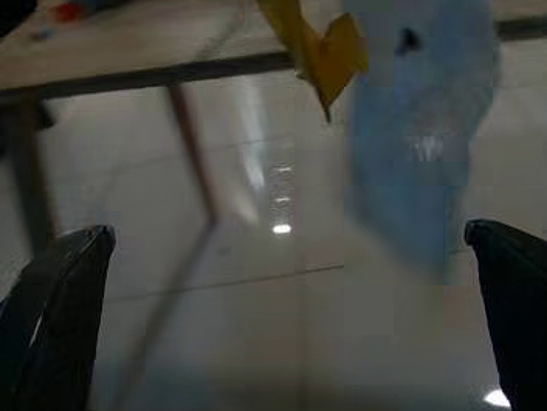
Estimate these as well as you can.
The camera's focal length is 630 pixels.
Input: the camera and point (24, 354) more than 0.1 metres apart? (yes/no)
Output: No
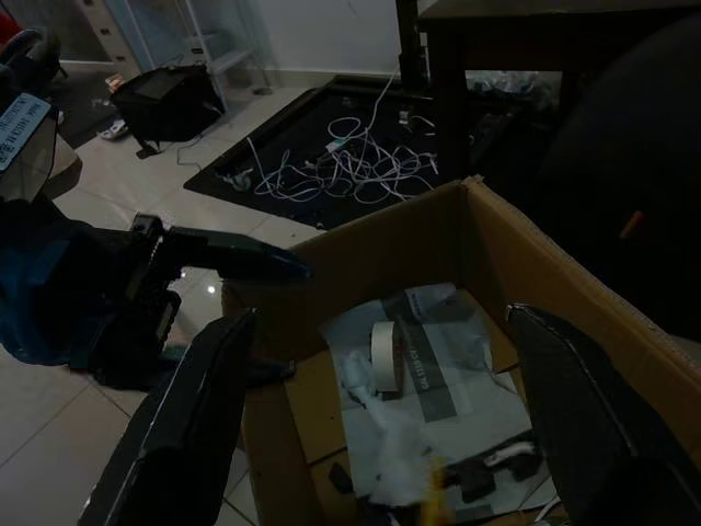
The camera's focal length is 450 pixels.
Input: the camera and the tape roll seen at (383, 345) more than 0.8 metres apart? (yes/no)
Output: No
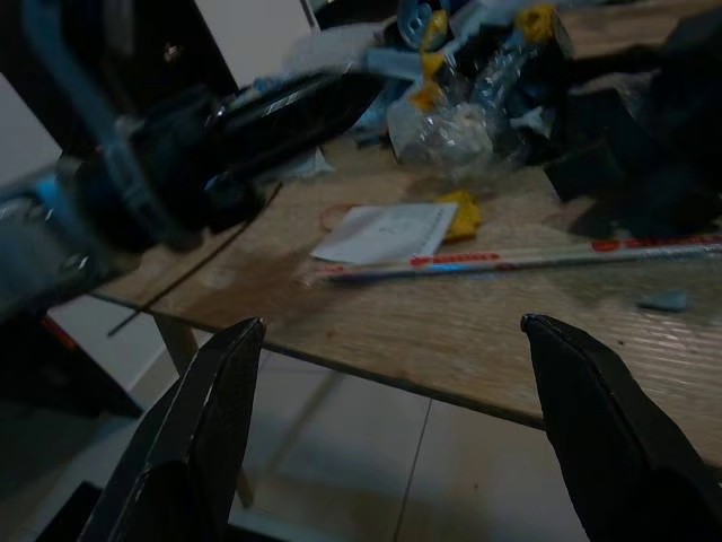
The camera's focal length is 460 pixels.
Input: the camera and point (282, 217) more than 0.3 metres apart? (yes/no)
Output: Yes
